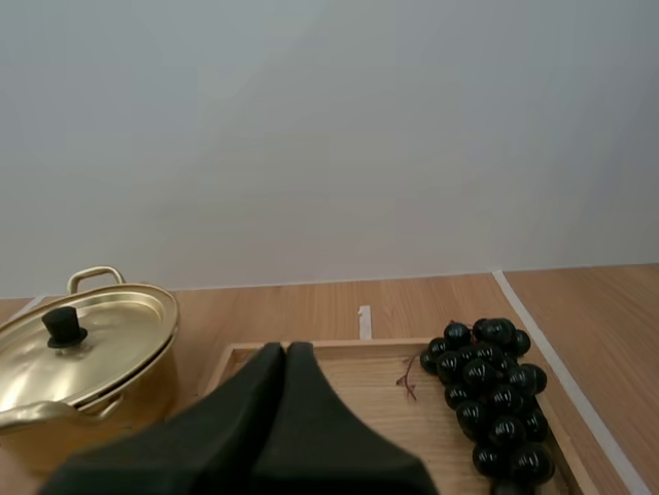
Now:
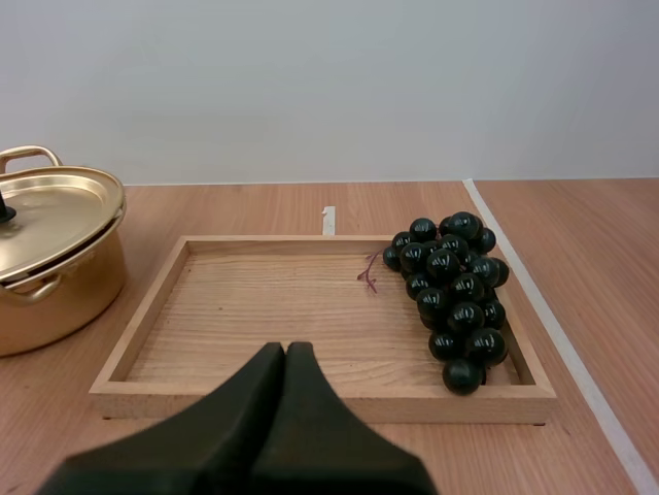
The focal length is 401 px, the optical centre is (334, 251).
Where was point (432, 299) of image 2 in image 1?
[472, 413]
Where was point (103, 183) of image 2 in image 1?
[160, 299]
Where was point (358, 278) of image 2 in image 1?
[397, 384]
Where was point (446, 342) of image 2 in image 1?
[490, 457]
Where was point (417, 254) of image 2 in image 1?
[453, 363]
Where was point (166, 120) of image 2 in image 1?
[213, 232]
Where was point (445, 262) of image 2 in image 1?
[481, 372]
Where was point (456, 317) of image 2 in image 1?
[497, 432]
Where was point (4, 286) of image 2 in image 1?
[77, 408]
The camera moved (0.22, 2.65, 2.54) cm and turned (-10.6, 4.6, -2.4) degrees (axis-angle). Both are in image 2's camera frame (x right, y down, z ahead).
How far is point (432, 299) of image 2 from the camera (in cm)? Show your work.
Match in image 1: (472, 413)
Lens distortion: small
Corrected for the turn = (472, 413) rotated by (10.6, -4.6, 2.4) degrees = (426, 334)
Disparity in y = 334 − 299 = 35 px
Pixels from centre = 334 − 251 = 83 px
Depth = (focal length × move down − pixels from centre × move ahead) / disparity = (401 × 2.65 − 83 × 2.54) / 35 = (1062.65 − 210.82) / 35 = 851.83 / 35 = 24.3 cm
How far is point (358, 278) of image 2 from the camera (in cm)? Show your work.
Match in image 1: (397, 384)
Lens distortion: small
Corrected for the turn = (397, 384) rotated by (10.6, -4.6, 2.4) degrees = (359, 306)
Disparity in y = 306 − 278 = 28 px
Pixels from centre = 306 − 251 = 55 px
Depth = (focal length × move down − pixels from centre × move ahead) / disparity = (401 × 2.65 − 55 × 2.54) / 28 = (1062.65 − 139.7) / 28 = 922.95 / 28 = 33.0 cm
